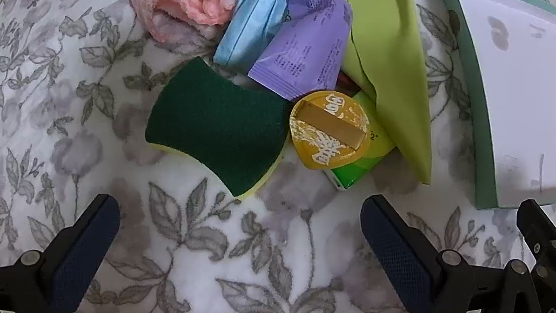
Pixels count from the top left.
<question>Is this statement false or true: the sponge is not to the right of the round lid?</question>
<answer>true</answer>
<question>If the image centre were the origin and the x-axis pointed right, would the cloth located at (x=393, y=56)'s x value be negative or positive?</question>
<answer>positive</answer>
